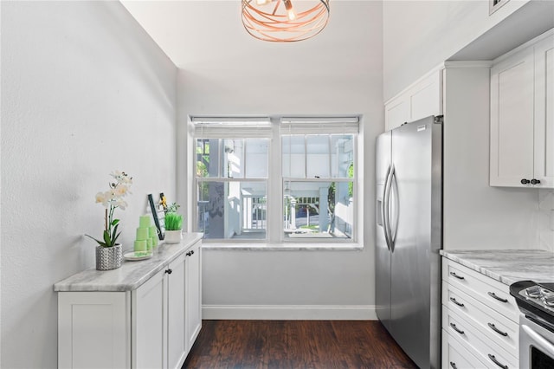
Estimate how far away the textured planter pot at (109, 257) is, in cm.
160.7
